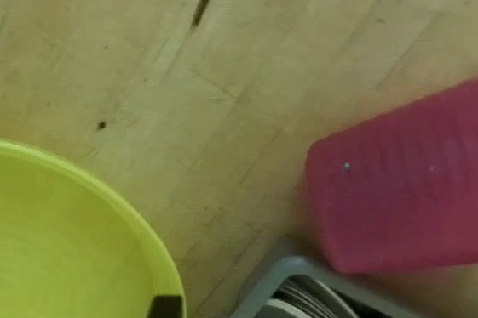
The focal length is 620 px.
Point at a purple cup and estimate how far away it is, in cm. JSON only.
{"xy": [440, 176], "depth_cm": 19.8}
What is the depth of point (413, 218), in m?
0.20
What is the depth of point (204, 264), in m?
0.31
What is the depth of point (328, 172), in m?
0.23
